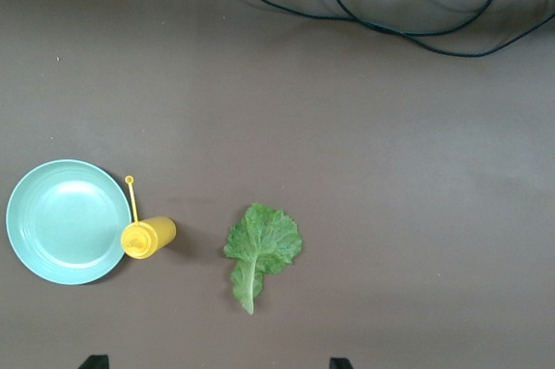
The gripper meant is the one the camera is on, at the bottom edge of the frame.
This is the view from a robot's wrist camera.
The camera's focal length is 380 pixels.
### how far from the lettuce leaf are the gripper tips right now
43.8 centimetres.

